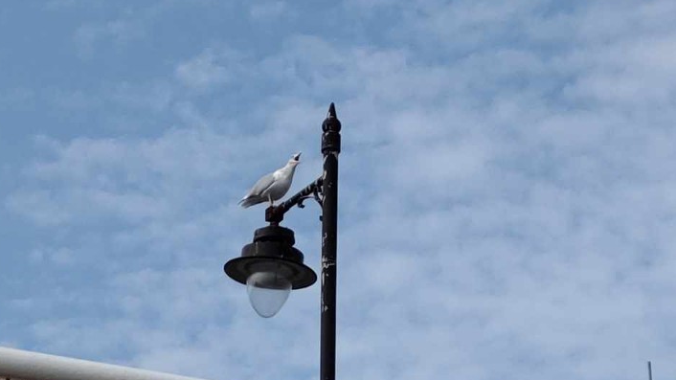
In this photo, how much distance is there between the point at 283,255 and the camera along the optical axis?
11.9m

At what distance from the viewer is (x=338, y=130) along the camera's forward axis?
12121mm

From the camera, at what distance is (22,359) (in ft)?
15.9

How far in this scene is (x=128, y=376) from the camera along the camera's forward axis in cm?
507

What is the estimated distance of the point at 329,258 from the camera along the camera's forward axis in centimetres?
1112

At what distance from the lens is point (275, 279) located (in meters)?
12.0

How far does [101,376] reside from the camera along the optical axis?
16.5 feet

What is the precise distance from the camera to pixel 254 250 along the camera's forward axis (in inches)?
468

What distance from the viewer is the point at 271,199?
1255cm
